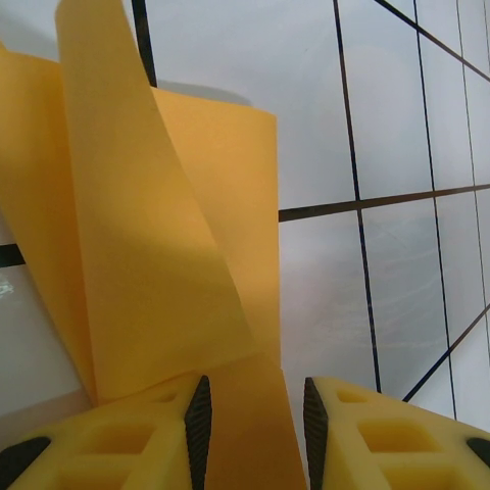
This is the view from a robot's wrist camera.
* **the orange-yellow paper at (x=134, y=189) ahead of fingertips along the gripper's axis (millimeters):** 5
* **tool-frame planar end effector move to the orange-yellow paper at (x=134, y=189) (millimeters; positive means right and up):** (-24, 48)
